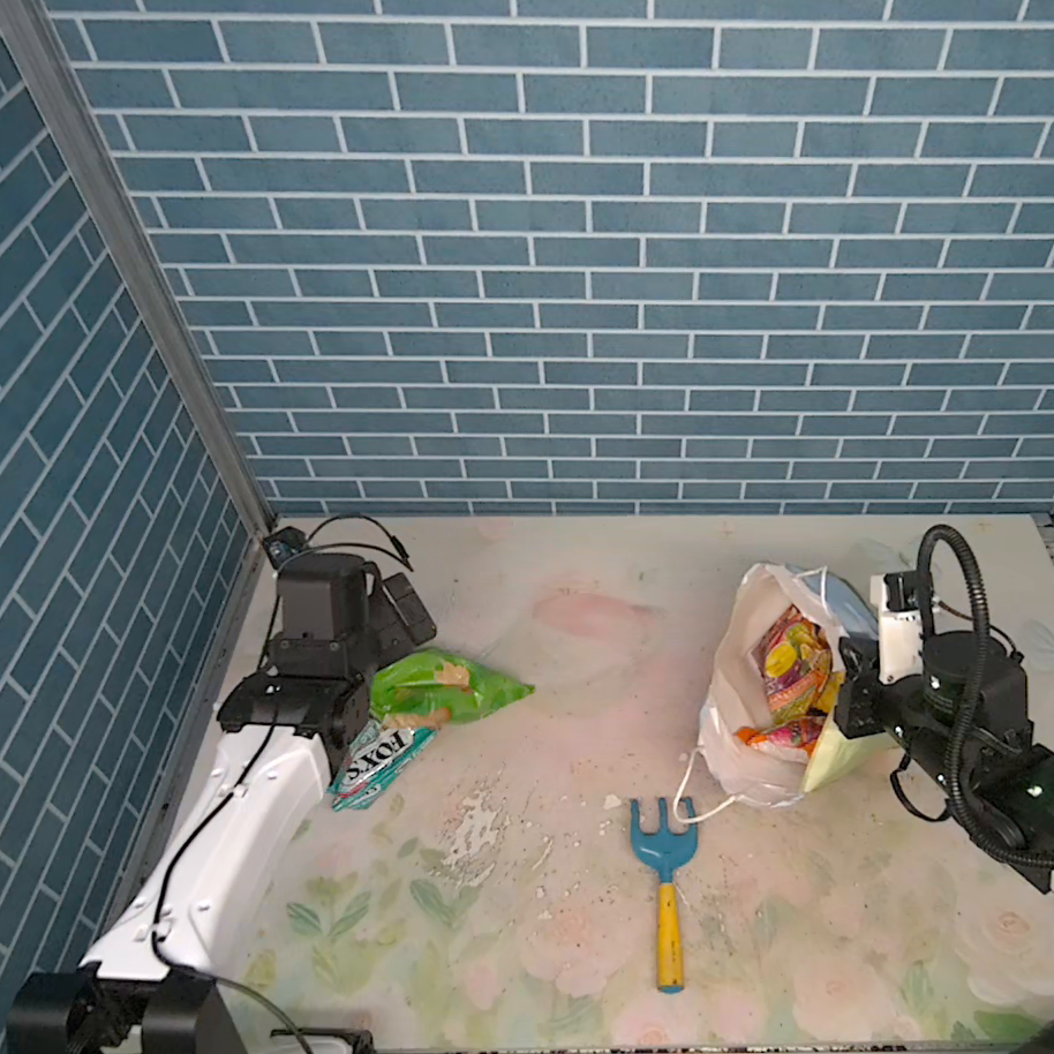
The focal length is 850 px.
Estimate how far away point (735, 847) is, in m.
0.924
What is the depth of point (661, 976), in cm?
82.9
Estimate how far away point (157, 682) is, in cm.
101.9
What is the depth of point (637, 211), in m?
0.933
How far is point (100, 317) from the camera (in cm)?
92.5
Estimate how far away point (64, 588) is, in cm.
85.2
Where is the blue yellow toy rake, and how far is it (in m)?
(668, 849), 0.903 m
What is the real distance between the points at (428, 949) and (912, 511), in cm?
90.0
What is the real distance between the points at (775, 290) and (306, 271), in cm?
55.1
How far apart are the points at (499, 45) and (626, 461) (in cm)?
53.2
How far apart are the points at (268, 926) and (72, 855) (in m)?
0.211
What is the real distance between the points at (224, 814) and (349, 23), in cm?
73.4
